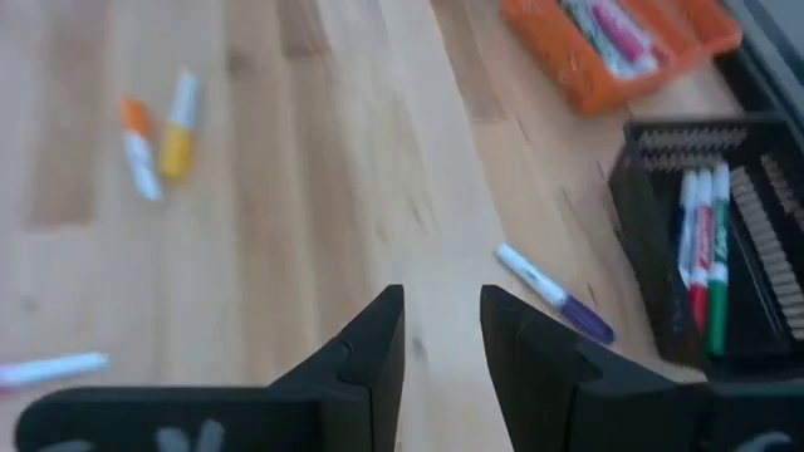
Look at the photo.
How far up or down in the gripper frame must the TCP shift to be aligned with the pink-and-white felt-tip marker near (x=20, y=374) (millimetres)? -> down 101
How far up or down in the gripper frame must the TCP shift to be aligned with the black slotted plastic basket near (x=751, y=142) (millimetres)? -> up 15
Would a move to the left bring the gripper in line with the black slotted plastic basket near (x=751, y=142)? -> no
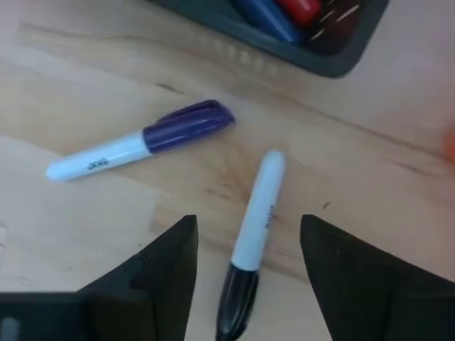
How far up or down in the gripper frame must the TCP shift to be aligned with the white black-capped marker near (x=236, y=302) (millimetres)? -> down 44
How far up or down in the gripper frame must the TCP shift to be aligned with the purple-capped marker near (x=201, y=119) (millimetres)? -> up 31
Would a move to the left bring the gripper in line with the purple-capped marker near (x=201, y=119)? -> yes
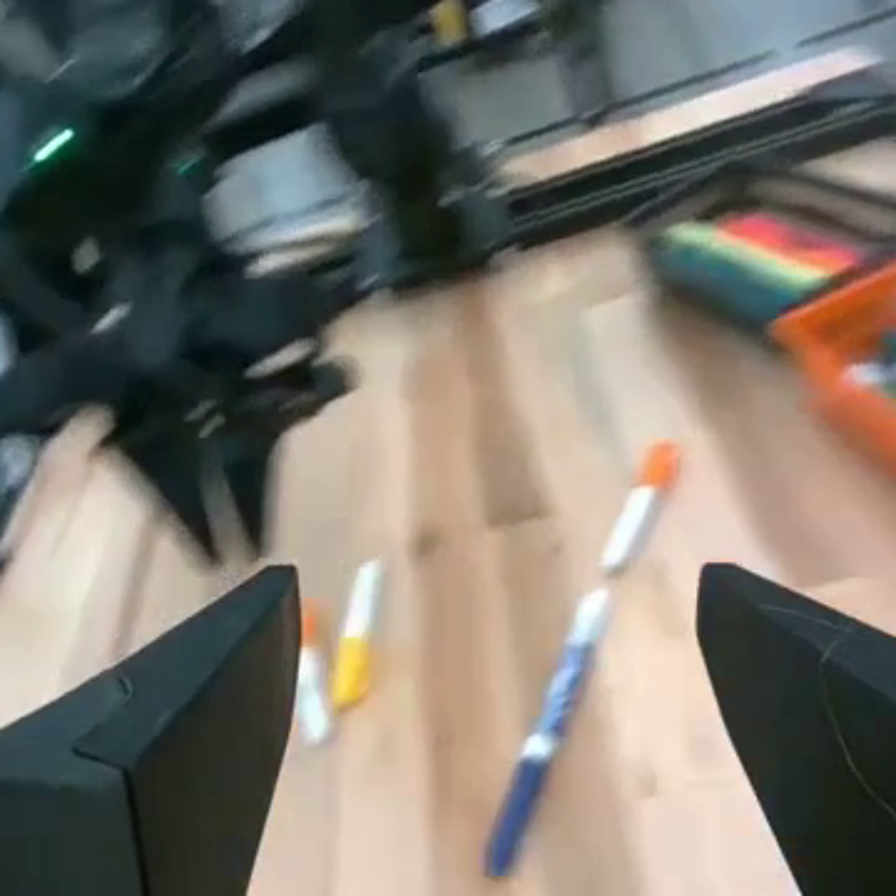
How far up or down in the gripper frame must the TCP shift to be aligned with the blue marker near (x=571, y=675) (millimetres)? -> down 168
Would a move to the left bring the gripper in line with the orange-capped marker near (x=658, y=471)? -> no
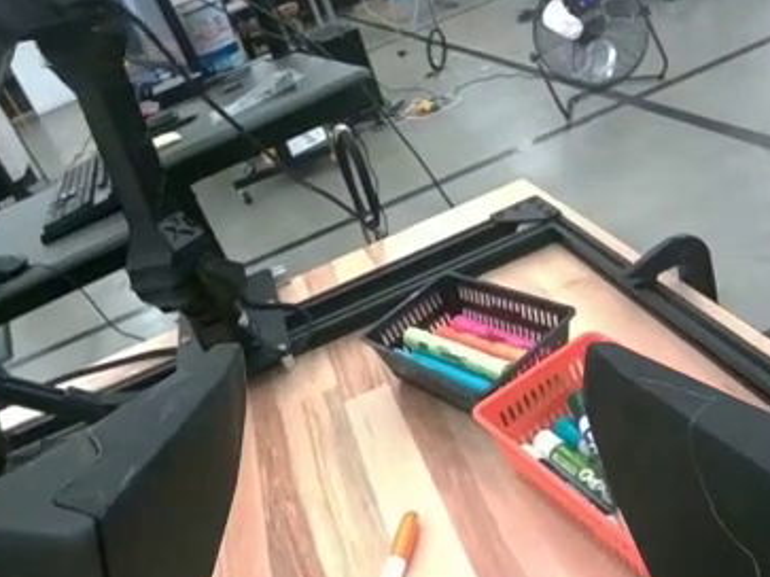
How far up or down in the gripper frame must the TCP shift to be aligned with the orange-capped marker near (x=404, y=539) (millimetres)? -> down 288
